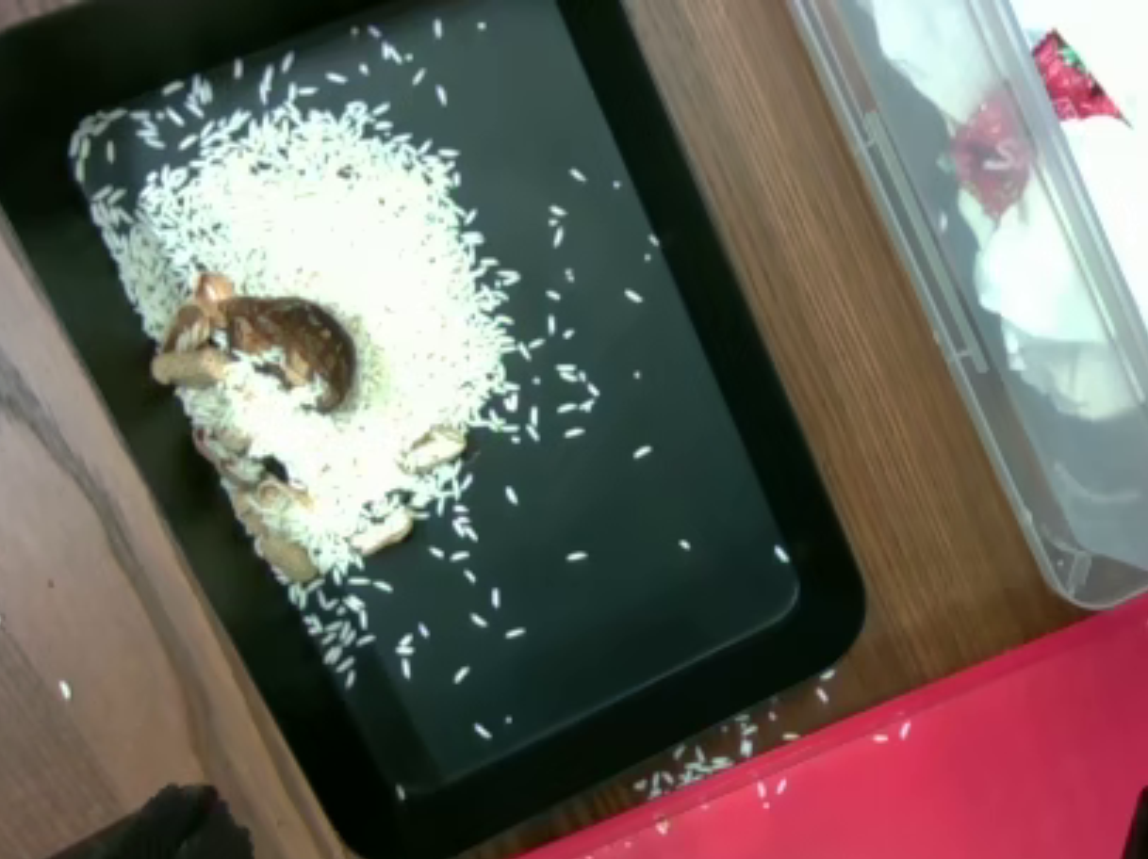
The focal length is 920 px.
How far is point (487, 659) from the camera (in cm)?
32.7
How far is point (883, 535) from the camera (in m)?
0.35
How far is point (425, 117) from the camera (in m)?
0.31
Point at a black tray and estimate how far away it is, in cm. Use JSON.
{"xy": [674, 634], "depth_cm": 34.0}
